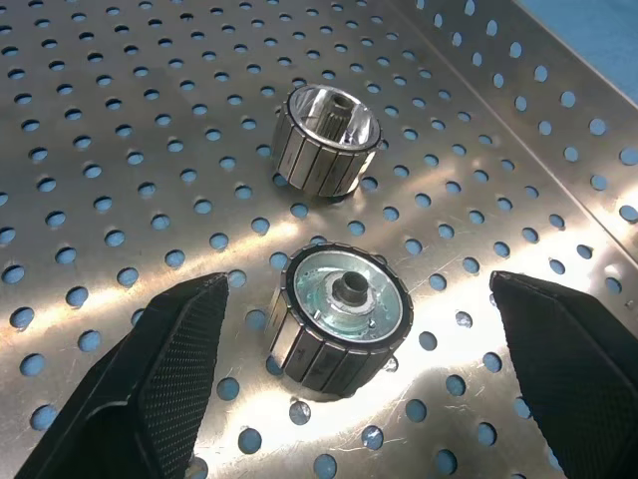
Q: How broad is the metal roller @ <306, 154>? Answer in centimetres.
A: 4.2
